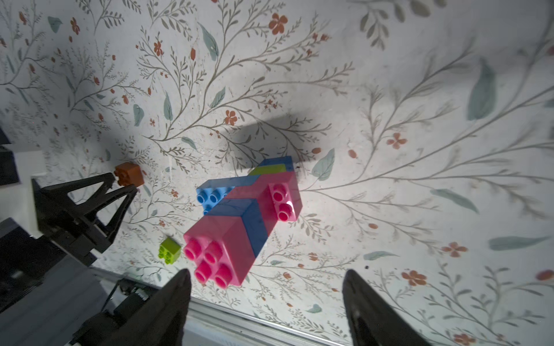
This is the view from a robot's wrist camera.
Which one, up or down in the camera frame, makes the tool point straight at the lime green brick at (275, 168)?
Move up in the image.

Describe the move, relative to the hand, that would put the fingertips at the pink lego brick at (218, 248). No need to be exact.
Looks like 3 cm to the left, 1 cm up and 1 cm forward.

Which way is the orange brick at (127, 172), left or right of the gripper jaws?
left

Align with the lime-green brick at (170, 249): left or right?
From what I can see, left.

Is the gripper going to be short of the orange brick at (127, 172) even after moving 30 cm in the direction it points?
No

